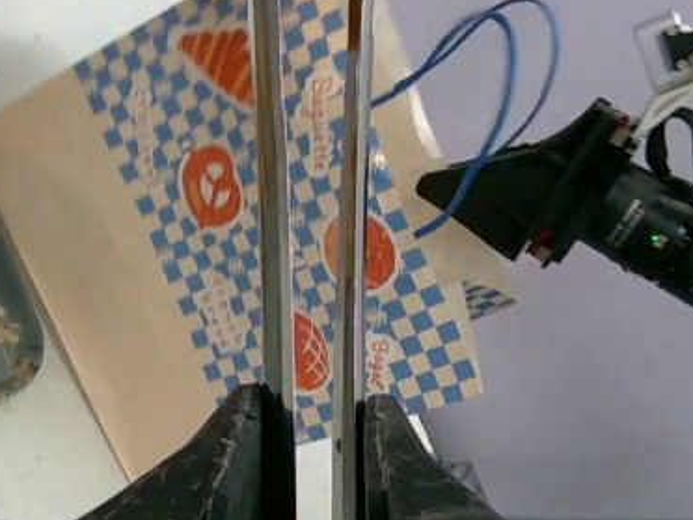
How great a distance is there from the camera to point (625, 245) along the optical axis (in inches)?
17.04

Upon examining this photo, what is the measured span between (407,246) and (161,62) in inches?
7.46

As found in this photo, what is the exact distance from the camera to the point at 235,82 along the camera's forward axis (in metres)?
0.428

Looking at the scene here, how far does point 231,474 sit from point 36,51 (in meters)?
0.610

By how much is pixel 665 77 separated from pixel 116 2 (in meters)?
0.529

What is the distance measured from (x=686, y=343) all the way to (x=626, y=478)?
178mm

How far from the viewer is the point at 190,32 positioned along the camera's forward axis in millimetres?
438

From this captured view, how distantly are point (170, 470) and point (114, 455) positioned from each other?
1.533ft

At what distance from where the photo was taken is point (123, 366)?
50.5 centimetres

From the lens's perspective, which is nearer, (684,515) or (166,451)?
(166,451)

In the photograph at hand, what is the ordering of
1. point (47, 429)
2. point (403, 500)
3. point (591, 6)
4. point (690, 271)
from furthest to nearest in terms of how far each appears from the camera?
point (591, 6), point (47, 429), point (690, 271), point (403, 500)

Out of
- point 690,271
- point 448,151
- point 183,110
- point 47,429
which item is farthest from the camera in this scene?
point 448,151

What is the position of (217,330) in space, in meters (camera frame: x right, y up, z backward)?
(-0.083, -0.046, -0.471)

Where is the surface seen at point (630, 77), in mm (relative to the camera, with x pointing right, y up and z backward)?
(294, 188, -772)

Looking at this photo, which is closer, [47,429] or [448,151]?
[47,429]

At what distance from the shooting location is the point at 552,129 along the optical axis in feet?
2.676

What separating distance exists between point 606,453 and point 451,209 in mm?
526

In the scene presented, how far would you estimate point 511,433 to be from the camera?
2.934 feet

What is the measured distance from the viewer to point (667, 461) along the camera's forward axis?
0.814 meters

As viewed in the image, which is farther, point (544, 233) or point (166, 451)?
point (166, 451)

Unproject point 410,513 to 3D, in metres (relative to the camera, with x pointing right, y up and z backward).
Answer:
(0.007, -0.029, -0.081)

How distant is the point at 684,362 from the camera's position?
31.12 inches

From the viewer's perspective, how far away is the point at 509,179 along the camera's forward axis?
1.450 feet
